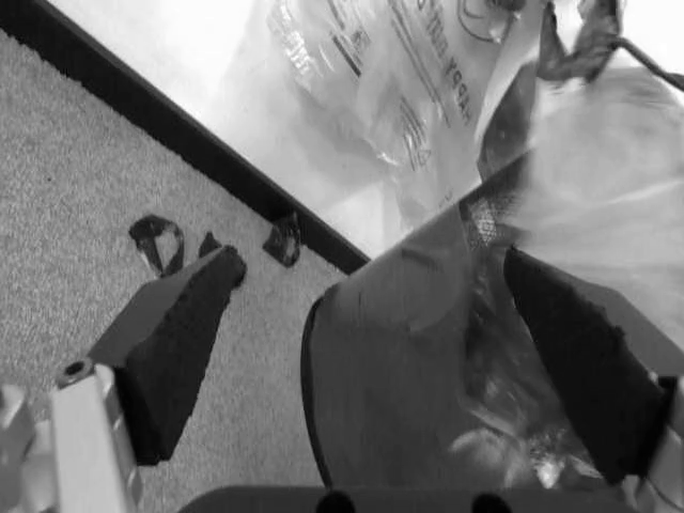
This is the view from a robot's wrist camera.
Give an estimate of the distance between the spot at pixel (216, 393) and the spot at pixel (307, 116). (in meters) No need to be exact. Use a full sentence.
distance from the spot at pixel (216, 393) to the spot at pixel (307, 116) is roughly 0.28 metres

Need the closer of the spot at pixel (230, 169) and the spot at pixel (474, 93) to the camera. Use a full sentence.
The nearer to the camera, of the spot at pixel (230, 169) and the spot at pixel (474, 93), is the spot at pixel (474, 93).

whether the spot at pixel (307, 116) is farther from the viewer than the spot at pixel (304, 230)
No

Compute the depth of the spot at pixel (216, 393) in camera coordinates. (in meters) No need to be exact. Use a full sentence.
From the lens, the spot at pixel (216, 393) is about 0.37 metres away.

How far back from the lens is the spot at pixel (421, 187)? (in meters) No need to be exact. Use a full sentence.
The spot at pixel (421, 187) appears at a camera distance of 0.42 metres.

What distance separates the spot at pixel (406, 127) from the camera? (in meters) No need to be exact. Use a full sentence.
The z-distance from the camera to the spot at pixel (406, 127) is 0.44 metres.

